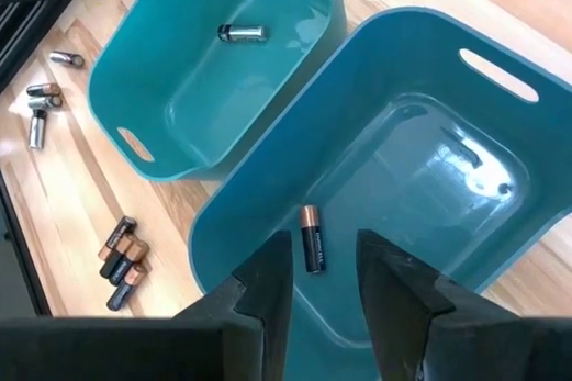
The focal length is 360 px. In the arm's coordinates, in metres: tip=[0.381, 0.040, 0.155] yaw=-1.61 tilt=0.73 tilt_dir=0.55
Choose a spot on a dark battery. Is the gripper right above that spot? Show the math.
Dark battery: at (137, 249)
Where the gripper would land: (406, 261)
Gap right in the image ≈ -0.242 m
Gap up in the image ≈ 0.013 m
Image right, in the arm's axes = (cos(yaw), sin(yaw)) = (cos(-1.61), sin(-1.61)) = (-0.039, -0.999)
Image up, in the arm's axes = (-sin(yaw), cos(yaw)) = (0.999, -0.039)
Move = gap right × image right + gap up × image up = -0.242 × (-0.039, -0.999) + 0.013 × (0.999, -0.039) = (0.022, 0.241) m
Goal = tip + move = (0.381, 0.040) + (0.022, 0.241) = (0.403, 0.281) m
Length of the move = √(0.022² + 0.241²) = 0.242 m
Lined up (within 0.02 m)? 0.242 ≥ 0.02, so no
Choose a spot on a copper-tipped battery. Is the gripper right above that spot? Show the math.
Copper-tipped battery: at (313, 249)
Where the gripper would land: (406, 261)
Gap right in the image ≈ -0.063 m
Gap up in the image ≈ 0.009 m
Image right, in the arm's axes = (cos(yaw), sin(yaw)) = (cos(-1.61), sin(-1.61)) = (-0.039, -0.999)
Image up, in the arm's axes = (-sin(yaw), cos(yaw)) = (0.999, -0.039)
Move = gap right × image right + gap up × image up = -0.063 × (-0.039, -0.999) + 0.009 × (0.999, -0.039) = (0.011, 0.063) m
Goal = tip + move = (0.381, 0.040) + (0.011, 0.063) = (0.392, 0.103) m
Length of the move = √(0.011² + 0.063²) = 0.064 m
Lined up (within 0.02 m)? 0.064 ≥ 0.02, so no
